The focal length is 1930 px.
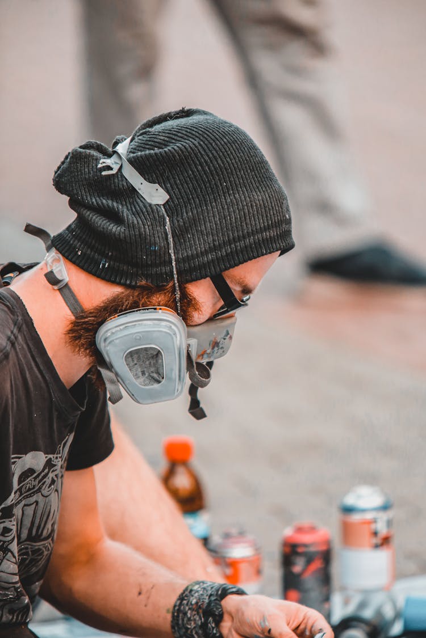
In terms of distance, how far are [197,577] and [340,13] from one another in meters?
24.2

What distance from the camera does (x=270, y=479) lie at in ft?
29.1

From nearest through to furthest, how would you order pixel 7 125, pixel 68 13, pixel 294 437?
pixel 294 437 → pixel 7 125 → pixel 68 13

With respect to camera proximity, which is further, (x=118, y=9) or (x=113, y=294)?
(x=118, y=9)

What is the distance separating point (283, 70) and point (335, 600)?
24.0 ft

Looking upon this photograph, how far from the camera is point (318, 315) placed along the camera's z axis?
496 inches

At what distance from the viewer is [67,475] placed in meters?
4.35

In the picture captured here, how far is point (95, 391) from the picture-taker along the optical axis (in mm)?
3988

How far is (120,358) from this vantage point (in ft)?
11.8

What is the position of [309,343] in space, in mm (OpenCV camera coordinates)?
(596, 150, 11844)

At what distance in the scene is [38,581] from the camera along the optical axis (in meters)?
4.22

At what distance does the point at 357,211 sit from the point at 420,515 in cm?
511

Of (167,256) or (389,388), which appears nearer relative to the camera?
(167,256)

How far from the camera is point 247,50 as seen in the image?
1216 centimetres

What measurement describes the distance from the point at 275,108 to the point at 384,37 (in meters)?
15.3

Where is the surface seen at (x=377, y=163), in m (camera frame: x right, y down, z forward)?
(1.66, -1.57, 19.41)

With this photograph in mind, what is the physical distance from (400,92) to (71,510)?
1998 centimetres

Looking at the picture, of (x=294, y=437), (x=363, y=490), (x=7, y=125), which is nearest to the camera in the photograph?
(x=363, y=490)

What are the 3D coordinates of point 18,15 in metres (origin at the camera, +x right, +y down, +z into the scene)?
(-2.42, -3.79, 23.98)

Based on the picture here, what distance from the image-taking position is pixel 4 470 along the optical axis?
11.8 ft

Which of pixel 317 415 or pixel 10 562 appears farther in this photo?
pixel 317 415

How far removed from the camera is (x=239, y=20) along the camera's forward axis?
38.9 feet

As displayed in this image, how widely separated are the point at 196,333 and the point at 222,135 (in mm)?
441
